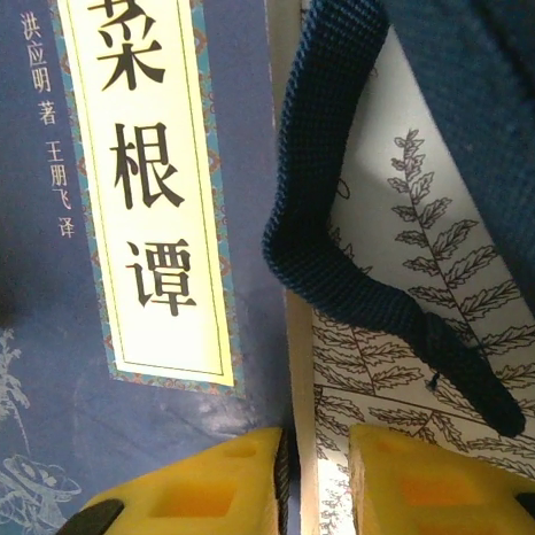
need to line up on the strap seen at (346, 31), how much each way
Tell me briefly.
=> Translate 0.004 m right and 0.077 m up.
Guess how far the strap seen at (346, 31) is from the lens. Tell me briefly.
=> Around 0.067 m.
